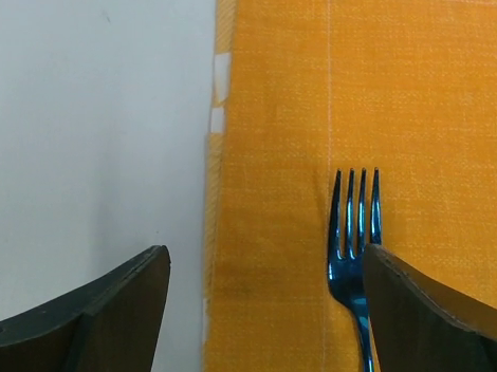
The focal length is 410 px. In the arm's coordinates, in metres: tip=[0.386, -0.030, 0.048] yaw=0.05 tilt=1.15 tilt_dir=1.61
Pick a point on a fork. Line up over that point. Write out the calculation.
Fork: pixel (344, 261)
Spot straight below the gripper: (262, 266)
Gap right in the picture ≈ 0.034 m
Gap up in the picture ≈ 0.002 m
Picture right, in the arm's axes = (cos(yaw), sin(yaw)) = (cos(0.05), sin(0.05)) = (0.999, 0.050)
Picture up, in the arm's axes = (-sin(yaw), cos(yaw)) = (-0.050, 0.999)
Move = gap right × picture right + gap up × picture up = 0.034 × (0.999, 0.050) + 0.002 × (-0.050, 0.999) = (0.034, 0.004) m
Target = tip + move = (0.386, -0.030) + (0.034, 0.004) = (0.420, -0.026) m
Distance to move = √(0.034² + 0.004²) = 0.034 m
Already lined up (within 0.02 m)? 0.034 ≥ 0.02, so no
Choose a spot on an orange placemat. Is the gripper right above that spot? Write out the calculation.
Orange placemat: pixel (440, 71)
Spot straight below the gripper: (262, 266)
Gap right in the picture ≈ 0.084 m
Gap up in the picture ≈ 0.093 m
Picture right, in the arm's axes = (cos(yaw), sin(yaw)) = (cos(0.05), sin(0.05)) = (0.999, 0.050)
Picture up, in the arm's axes = (-sin(yaw), cos(yaw)) = (-0.050, 0.999)
Move = gap right × picture right + gap up × picture up = 0.084 × (0.999, 0.050) + 0.093 × (-0.050, 0.999) = (0.079, 0.097) m
Target = tip + move = (0.386, -0.030) + (0.079, 0.097) = (0.465, 0.067) m
Distance to move = √(0.079² + 0.097²) = 0.125 m
Lined up (within 0.02 m)? 0.125 ≥ 0.02, so no
